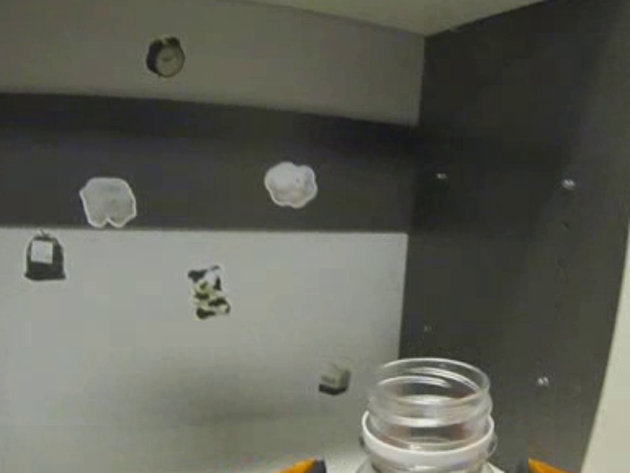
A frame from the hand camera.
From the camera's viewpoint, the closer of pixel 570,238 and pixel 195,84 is pixel 570,238.
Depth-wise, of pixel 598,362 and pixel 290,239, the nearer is pixel 598,362.
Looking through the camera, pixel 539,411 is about 12.1 in away.
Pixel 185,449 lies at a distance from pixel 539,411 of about 11.1 in.
